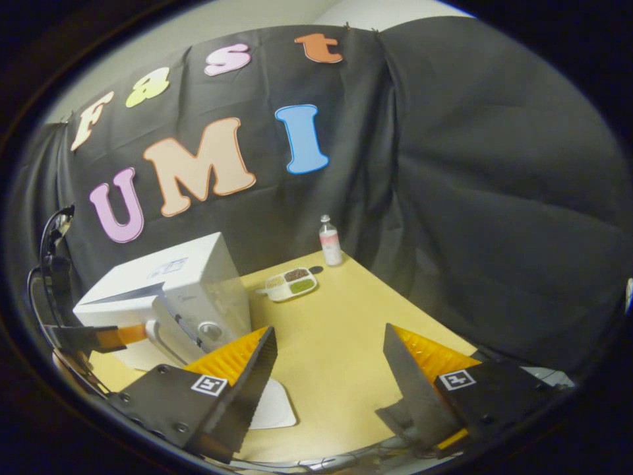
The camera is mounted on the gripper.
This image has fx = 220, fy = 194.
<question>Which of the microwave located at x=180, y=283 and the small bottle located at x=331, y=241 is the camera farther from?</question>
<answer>small bottle</answer>
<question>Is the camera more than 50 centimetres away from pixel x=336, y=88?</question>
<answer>Yes</answer>
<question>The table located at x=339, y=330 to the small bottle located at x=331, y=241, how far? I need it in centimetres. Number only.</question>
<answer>33.6</answer>
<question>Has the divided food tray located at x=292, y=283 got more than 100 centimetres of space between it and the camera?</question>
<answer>No</answer>
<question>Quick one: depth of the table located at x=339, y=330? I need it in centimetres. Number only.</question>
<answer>44.7</answer>
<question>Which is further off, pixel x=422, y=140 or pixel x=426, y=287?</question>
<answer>pixel x=426, y=287</answer>
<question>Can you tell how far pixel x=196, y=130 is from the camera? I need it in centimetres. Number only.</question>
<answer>56.3</answer>
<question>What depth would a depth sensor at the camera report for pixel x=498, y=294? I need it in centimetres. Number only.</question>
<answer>52.0</answer>
